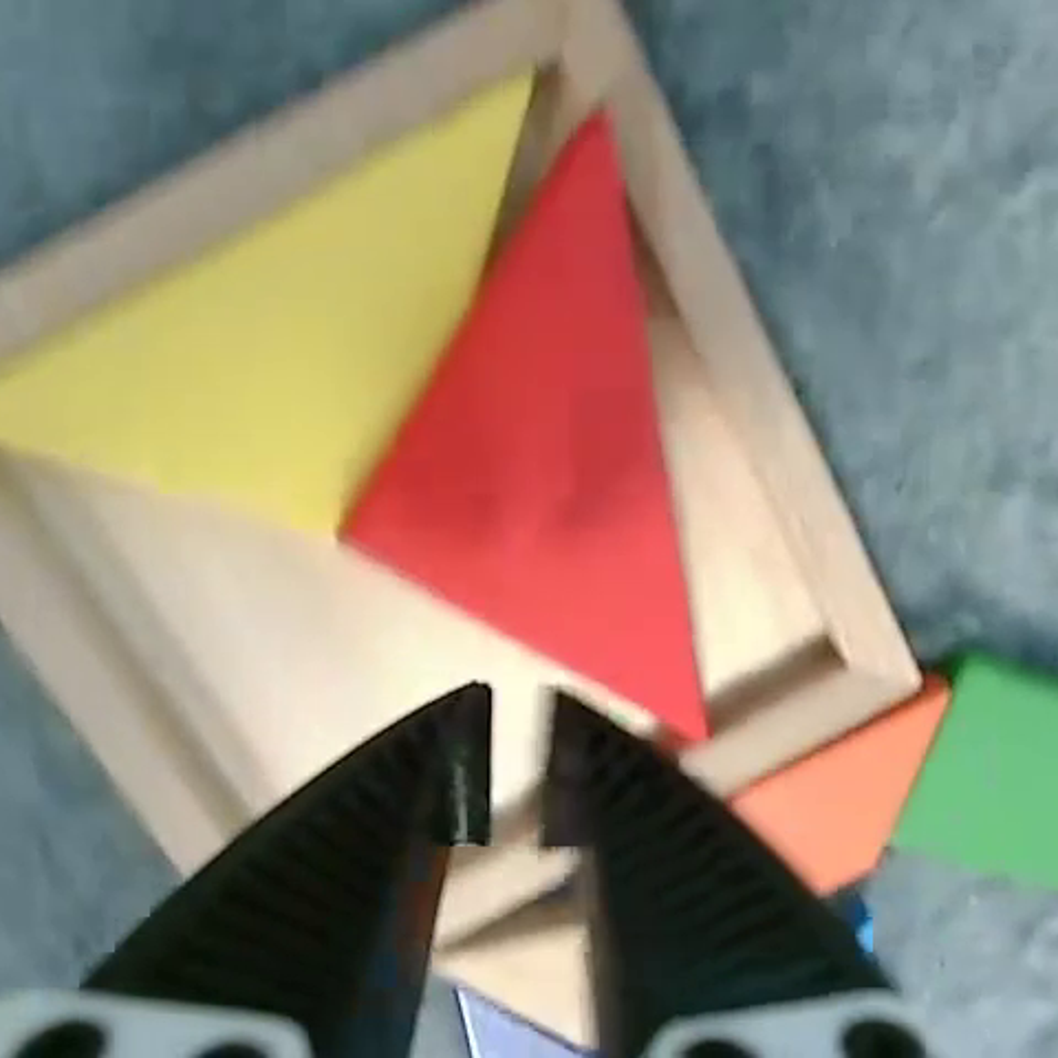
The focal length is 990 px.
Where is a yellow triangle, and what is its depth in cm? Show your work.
Position in the image: (252, 380)
Opposite edges: (229, 240), (363, 478)
Span in the image = √((363 - 229)² + (478 - 240)²) = 273 px
Real span ≈ 3.7 cm
Depth = focal length × real span / span in the image = 990 × 3.7 / 273 = 13.4 cm
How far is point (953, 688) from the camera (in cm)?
16.3
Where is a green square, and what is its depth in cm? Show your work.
Position in the image: (1034, 750)
Opposite edges: (991, 871), (1053, 680)
Span in the image = √((1053 - 991)² + (871 - 680)²) = 201 px
Real span ≈ 3.5 cm
Depth = focal length × real span / span in the image = 990 × 3.5 / 201 = 17.2 cm
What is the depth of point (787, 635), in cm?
16.4
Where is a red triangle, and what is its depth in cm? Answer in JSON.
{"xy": [516, 497], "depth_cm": 14.7}
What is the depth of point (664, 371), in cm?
15.3
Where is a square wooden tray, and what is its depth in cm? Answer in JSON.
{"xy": [201, 640], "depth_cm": 15.8}
